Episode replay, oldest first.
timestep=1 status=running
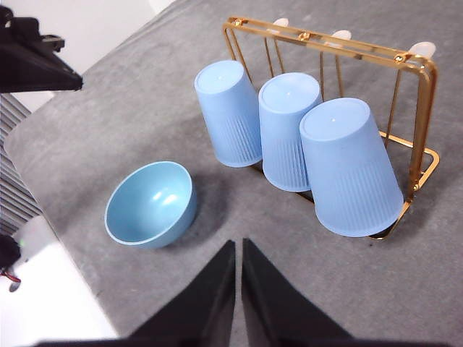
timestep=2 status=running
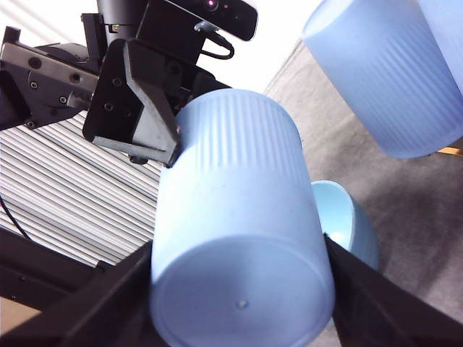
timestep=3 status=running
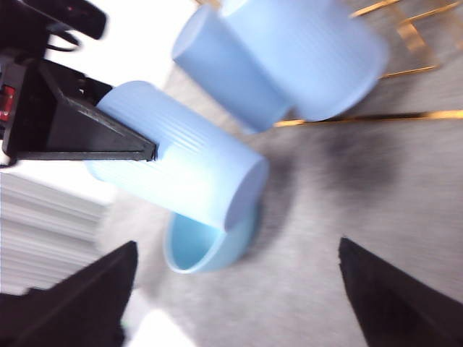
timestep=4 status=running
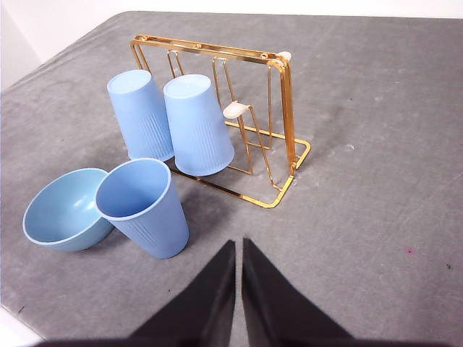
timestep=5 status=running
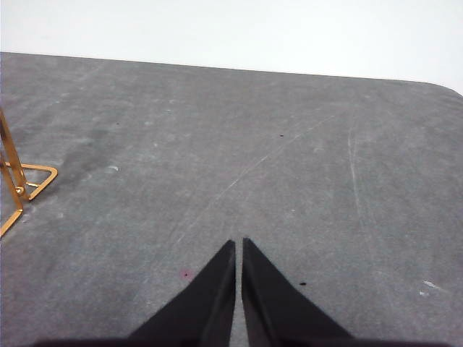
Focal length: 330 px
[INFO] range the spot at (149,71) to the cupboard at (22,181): 15.4 inches.
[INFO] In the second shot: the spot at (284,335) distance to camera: 4.0 inches.
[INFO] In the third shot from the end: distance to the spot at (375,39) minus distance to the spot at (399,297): 5.9 inches.
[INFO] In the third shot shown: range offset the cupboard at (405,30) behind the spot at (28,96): 3.9 inches.
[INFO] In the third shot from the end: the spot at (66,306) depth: 3.2 inches.
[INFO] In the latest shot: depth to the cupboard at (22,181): 11.5 inches.
